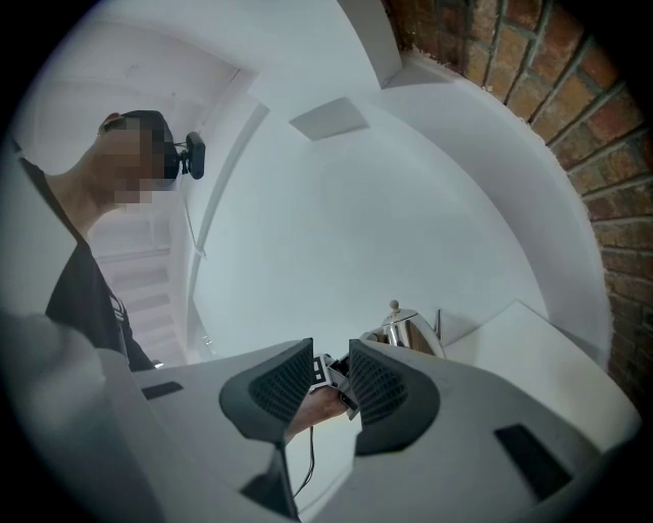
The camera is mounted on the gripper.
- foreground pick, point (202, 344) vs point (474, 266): point (474, 266)
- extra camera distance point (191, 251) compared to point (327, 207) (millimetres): 657
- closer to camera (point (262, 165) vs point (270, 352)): point (270, 352)
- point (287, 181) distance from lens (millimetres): 601
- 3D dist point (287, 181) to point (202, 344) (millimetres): 3509
